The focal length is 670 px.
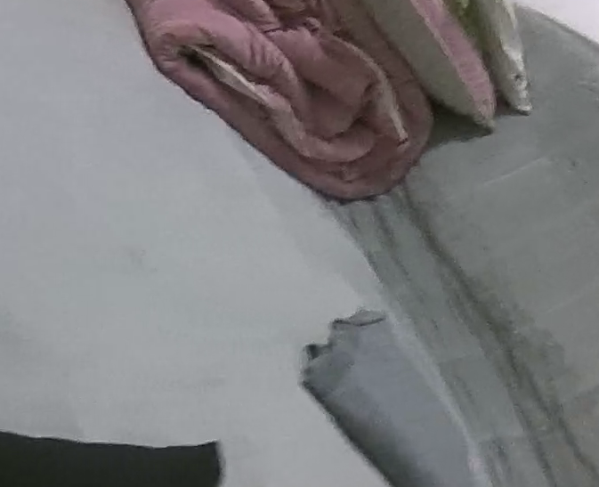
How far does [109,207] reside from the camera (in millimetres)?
452

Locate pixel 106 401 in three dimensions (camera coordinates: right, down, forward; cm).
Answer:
(-9.0, 7.3, 29.8)

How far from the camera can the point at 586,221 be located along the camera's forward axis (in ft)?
3.230

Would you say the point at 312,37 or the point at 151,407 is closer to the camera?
the point at 151,407

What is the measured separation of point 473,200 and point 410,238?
4.90 inches

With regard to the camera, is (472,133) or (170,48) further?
(472,133)

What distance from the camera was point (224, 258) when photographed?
1.840 ft

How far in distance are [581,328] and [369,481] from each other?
0.505m

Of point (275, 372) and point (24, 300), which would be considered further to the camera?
point (275, 372)

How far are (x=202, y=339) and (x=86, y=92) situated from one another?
293 mm

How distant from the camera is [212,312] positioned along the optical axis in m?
0.469

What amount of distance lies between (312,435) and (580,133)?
86.7 centimetres

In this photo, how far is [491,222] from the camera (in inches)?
41.11

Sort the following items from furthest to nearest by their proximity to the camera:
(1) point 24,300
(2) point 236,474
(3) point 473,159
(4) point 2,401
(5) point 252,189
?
(3) point 473,159 → (5) point 252,189 → (2) point 236,474 → (1) point 24,300 → (4) point 2,401

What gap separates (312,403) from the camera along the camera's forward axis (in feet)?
1.684

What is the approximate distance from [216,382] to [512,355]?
602mm

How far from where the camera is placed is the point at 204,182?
0.674 m

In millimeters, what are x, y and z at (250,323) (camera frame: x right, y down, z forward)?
(-38, 62, 514)

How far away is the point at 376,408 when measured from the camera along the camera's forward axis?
52.8 centimetres

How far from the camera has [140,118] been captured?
665 millimetres

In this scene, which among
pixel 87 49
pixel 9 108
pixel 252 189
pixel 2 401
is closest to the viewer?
pixel 2 401

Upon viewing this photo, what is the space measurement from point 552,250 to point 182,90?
1.926 feet

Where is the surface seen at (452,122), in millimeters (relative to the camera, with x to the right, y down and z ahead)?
(285, -224, 1195)
